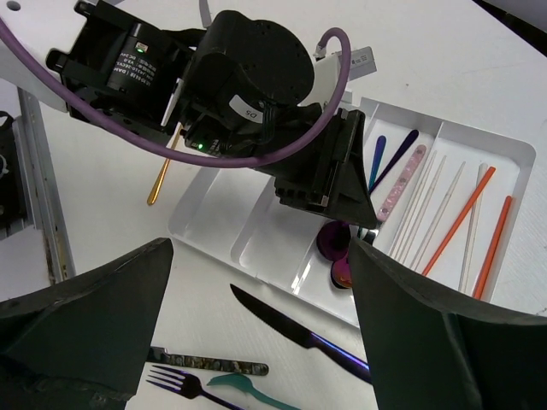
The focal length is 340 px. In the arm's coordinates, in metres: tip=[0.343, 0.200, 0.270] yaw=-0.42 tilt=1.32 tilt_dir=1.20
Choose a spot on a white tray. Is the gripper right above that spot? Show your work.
White tray: at (228, 215)
Going straight down, the gripper lands at: (307, 317)
Offset right in the picture ≈ -0.099 m
Offset up in the picture ≈ 0.129 m
Picture right, in the arm's axes = (cos(yaw), sin(yaw)) = (cos(-0.42), sin(-0.42)) = (0.913, -0.408)
Picture up, in the arm's axes = (-sin(yaw), cos(yaw)) = (0.408, 0.913)
Move = offset right · picture right + offset up · picture up = -0.099 · (0.913, -0.408) + 0.129 · (0.408, 0.913) = (-0.038, 0.158) m
New position = tip + move = (0.343, 0.200) + (-0.038, 0.158) = (0.305, 0.358) m
Length of the move = √((-0.038)² + 0.158²) = 0.163 m
Lined up (within 0.02 m)? 0.163 ≥ 0.02, so no
